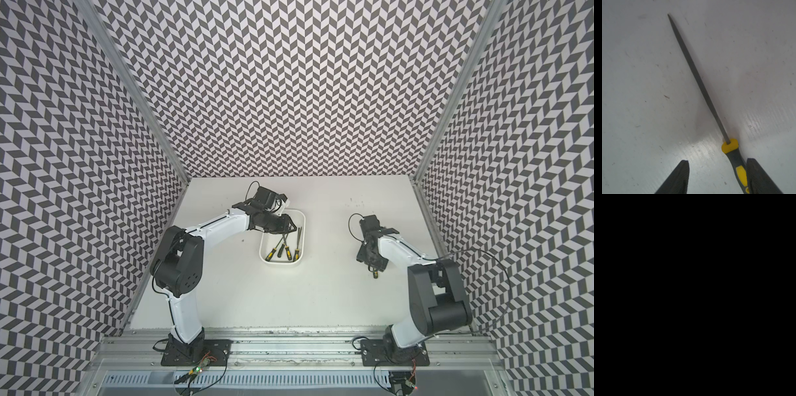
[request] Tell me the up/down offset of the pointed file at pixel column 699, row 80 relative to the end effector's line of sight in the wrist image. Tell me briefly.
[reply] Around 6 cm up, I think.
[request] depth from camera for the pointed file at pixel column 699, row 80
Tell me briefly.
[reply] The pointed file at pixel column 699, row 80 sits about 10 cm away.
